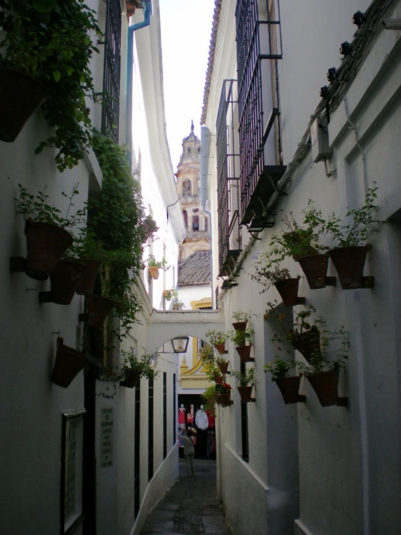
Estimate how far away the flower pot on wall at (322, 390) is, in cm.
434.4
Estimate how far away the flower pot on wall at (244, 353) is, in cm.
857.8
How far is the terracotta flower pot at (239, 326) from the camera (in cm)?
897.7
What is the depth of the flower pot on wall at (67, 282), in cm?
407.0
